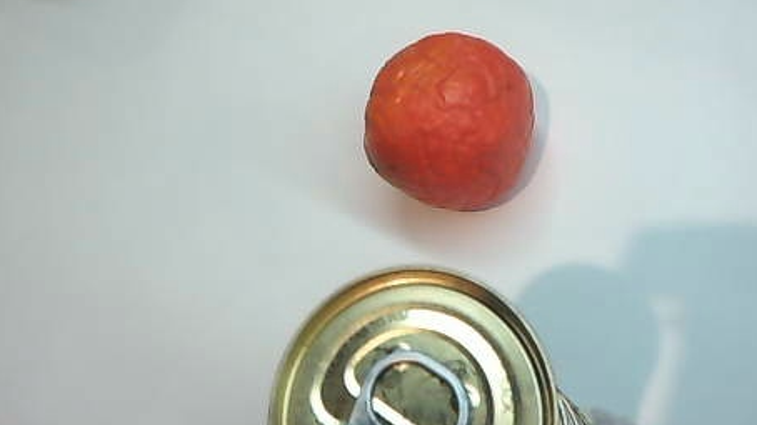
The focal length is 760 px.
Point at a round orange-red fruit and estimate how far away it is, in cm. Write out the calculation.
Pixel: (449, 110)
Edge pixels: (426, 201), (474, 36)
Size in pixels = sqrt((474 - 426)**2 + (201 - 36)**2) = 172 px
Actual size ~ 7.0 cm
Depth = focal length * actual size / size in pixels = 760 * 7.0 / 172 = 30.9 cm
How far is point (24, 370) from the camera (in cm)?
41.2
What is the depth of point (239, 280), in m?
0.381
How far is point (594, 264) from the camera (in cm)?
31.5
